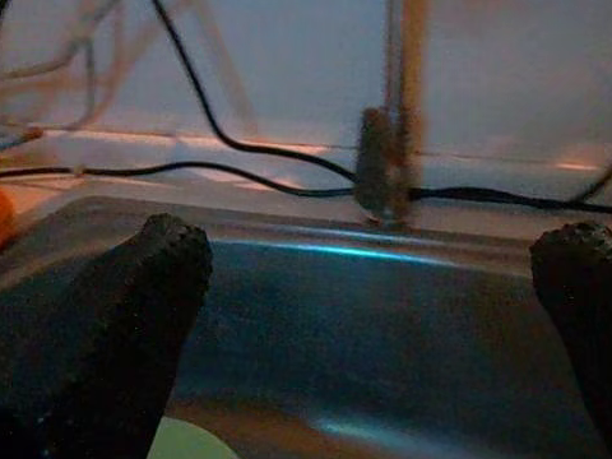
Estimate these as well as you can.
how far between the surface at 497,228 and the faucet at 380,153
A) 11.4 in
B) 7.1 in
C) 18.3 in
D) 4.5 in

D)

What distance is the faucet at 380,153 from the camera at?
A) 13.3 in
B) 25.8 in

A)

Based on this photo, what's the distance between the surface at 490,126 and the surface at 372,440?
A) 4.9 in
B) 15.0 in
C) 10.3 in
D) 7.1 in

C)

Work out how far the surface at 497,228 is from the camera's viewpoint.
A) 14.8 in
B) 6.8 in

A)

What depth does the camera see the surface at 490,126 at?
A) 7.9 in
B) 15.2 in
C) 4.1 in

B)

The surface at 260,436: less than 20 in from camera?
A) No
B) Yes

B)

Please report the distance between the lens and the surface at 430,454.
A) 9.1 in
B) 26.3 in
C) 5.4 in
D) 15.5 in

D)

